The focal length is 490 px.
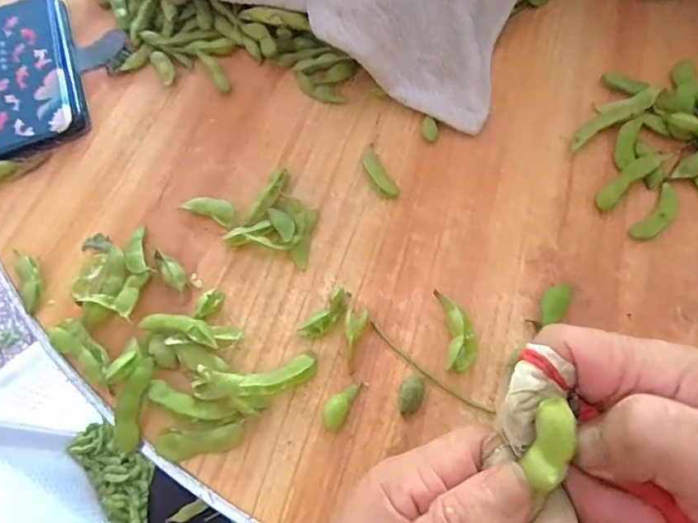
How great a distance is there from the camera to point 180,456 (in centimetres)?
26.0

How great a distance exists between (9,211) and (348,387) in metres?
0.265

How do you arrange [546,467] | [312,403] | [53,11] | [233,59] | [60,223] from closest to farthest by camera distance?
[546,467] → [312,403] → [60,223] → [233,59] → [53,11]

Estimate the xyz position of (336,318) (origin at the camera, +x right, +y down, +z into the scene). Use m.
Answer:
(-0.007, 0.033, 0.280)

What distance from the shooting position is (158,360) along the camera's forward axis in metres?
0.280

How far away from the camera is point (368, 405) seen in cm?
26.1

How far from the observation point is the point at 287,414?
26.5 centimetres

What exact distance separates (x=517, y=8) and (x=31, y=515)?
90.4cm

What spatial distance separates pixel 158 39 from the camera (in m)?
0.392

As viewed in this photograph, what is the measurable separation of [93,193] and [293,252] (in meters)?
0.152

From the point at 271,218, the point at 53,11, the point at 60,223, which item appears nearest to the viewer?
the point at 271,218

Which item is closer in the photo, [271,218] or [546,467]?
[546,467]

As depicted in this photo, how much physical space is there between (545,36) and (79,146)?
0.354 m

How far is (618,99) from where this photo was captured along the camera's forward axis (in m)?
0.317

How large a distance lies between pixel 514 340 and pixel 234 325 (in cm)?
16.1

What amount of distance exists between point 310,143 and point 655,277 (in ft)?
0.775

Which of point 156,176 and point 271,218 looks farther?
point 156,176

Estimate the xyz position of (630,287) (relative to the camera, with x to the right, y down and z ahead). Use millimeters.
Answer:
(162, 15, 267)

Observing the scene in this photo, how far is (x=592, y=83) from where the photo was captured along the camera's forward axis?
0.331 metres

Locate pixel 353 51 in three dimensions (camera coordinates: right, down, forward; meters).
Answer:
(0.003, -0.133, 0.308)

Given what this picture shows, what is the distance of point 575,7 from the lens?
367 mm

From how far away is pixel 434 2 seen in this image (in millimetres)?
323

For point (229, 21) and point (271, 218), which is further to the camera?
point (229, 21)
